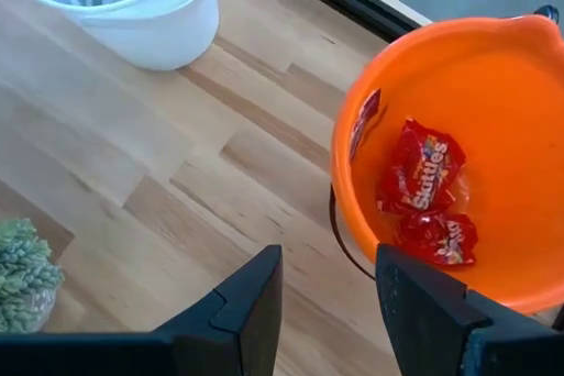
In a mirror-image copy of the picture, is the red packet at (419, 176) farther right than the potted green spiky plant?
no

If the image were rotated 90 degrees clockwise, would the potted green spiky plant be above or below the red packet at (419, 176)?
above

Does hugging the right side of the frame give more or less clearance from the white bucket at (157, 32) than hugging the left side?
more

